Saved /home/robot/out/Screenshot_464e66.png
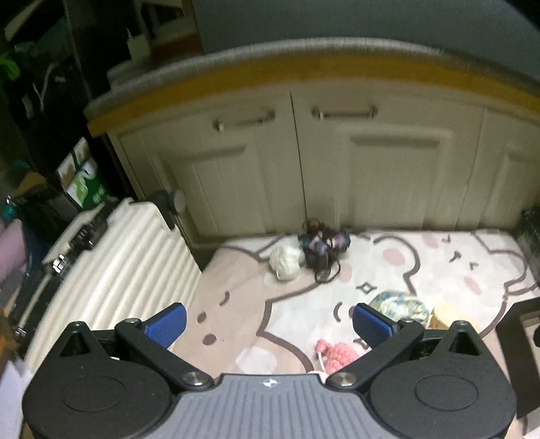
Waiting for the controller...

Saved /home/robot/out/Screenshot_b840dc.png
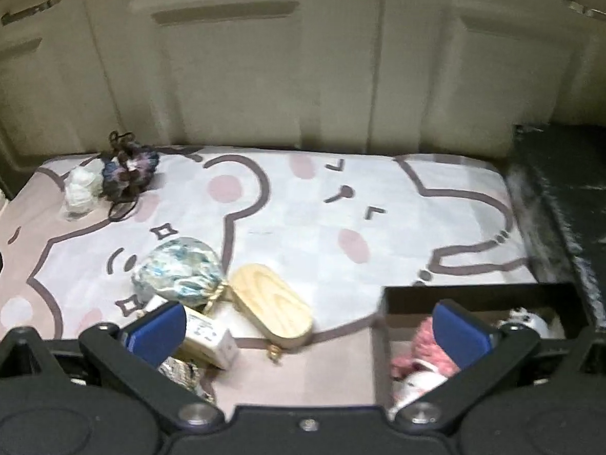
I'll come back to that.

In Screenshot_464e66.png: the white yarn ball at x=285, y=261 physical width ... 59 millimetres
